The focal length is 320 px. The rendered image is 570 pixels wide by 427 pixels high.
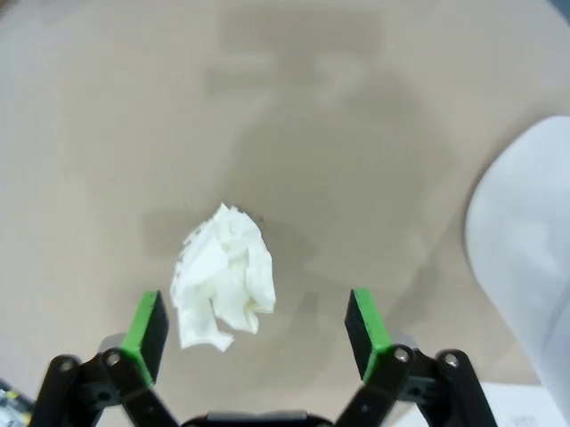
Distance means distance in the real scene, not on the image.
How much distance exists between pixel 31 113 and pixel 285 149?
16.2 centimetres

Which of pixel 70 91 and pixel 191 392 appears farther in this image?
pixel 191 392

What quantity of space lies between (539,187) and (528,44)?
0.296 ft

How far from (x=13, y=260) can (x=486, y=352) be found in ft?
1.32

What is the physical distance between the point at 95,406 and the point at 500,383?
0.34 m

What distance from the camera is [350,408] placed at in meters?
0.08

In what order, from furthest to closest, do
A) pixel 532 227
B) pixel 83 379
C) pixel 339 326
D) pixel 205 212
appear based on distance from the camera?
pixel 339 326 → pixel 205 212 → pixel 532 227 → pixel 83 379

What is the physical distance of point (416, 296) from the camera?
19.7cm

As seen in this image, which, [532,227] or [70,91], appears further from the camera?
[70,91]

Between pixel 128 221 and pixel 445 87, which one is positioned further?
pixel 128 221

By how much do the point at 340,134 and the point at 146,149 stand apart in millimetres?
103

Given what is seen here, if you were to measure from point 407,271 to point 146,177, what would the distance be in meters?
0.16

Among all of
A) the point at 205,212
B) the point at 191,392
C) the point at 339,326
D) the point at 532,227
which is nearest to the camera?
the point at 532,227

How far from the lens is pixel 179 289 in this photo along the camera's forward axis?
0.506 feet

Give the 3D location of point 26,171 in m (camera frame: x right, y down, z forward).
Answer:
(-0.173, -0.033, 0.166)

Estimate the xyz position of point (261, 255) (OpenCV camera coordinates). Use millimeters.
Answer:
(-13, 18, 169)

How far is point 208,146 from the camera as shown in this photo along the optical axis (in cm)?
16.1

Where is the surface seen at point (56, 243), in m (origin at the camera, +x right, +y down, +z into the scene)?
(-0.160, 0.015, 0.188)

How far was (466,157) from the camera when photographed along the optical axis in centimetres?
15.9

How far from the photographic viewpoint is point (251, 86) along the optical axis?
0.487ft

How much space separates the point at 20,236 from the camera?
0.19 meters

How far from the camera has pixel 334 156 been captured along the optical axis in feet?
0.53

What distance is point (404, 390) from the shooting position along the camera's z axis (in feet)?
0.30
